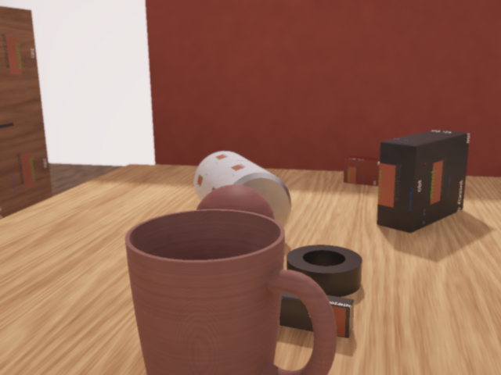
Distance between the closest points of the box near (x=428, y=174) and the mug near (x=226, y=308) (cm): 25.3
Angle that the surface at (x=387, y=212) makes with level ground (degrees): 90
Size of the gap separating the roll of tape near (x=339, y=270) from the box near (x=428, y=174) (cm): 11.5
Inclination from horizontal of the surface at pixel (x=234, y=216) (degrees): 88
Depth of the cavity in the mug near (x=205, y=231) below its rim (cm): 7.9
